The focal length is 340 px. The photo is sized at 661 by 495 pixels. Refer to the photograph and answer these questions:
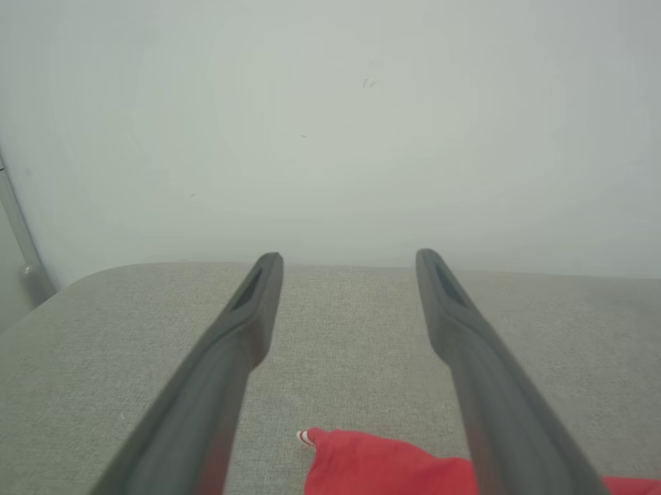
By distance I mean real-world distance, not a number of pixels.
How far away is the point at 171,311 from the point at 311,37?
1.487 feet

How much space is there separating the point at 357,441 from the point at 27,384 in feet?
0.97

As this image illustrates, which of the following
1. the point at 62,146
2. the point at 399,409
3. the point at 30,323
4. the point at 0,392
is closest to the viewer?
the point at 399,409

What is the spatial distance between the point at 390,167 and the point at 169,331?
1.432 feet

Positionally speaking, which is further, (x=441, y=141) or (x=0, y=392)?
(x=441, y=141)

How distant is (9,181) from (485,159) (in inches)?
35.80

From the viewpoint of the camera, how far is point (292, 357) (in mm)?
333

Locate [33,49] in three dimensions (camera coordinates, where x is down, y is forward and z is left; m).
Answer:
(-0.328, 0.568, 0.490)

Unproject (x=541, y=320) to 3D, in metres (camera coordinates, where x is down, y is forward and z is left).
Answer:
(0.086, 0.375, -0.247)

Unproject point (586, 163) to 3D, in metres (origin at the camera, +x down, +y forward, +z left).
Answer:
(-0.160, 0.582, -0.484)

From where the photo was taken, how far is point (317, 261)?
70.9cm

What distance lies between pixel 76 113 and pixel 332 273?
0.54m

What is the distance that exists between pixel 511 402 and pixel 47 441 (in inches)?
13.31

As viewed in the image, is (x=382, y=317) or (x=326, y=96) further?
(x=326, y=96)

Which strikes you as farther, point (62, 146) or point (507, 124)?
point (62, 146)

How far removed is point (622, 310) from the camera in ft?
1.28

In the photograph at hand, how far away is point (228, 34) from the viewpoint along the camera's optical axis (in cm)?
53.8

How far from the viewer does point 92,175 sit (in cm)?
66.6

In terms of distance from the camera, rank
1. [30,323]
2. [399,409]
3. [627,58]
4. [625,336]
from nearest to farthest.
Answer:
[399,409], [625,336], [30,323], [627,58]

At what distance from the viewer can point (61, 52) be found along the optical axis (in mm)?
568

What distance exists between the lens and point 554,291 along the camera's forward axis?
434 millimetres

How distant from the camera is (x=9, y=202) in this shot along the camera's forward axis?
68.9 centimetres

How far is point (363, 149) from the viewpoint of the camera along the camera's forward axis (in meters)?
0.60
